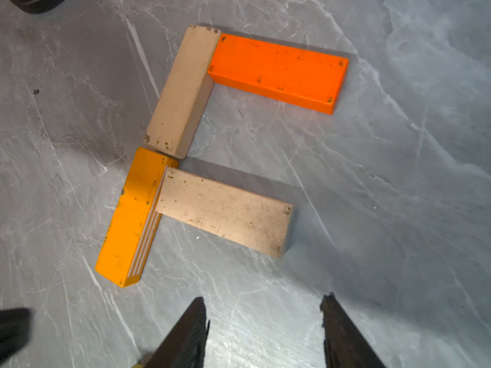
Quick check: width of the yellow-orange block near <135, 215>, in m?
About 0.032 meters
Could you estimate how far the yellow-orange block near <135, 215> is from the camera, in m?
About 0.158 meters
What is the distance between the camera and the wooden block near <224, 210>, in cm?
About 14.1 centimeters
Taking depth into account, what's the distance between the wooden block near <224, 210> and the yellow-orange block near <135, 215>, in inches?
About 2.6 inches
